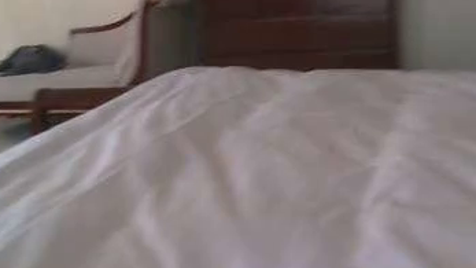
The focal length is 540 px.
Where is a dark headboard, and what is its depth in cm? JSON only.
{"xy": [325, 18], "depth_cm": 286.2}
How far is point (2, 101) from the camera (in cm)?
331.4
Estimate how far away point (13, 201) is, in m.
0.733
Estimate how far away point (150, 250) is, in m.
0.575
